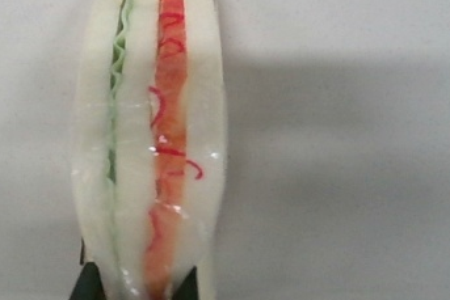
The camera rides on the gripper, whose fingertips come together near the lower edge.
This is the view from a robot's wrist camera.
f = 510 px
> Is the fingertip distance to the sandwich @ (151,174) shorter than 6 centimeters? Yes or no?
Yes
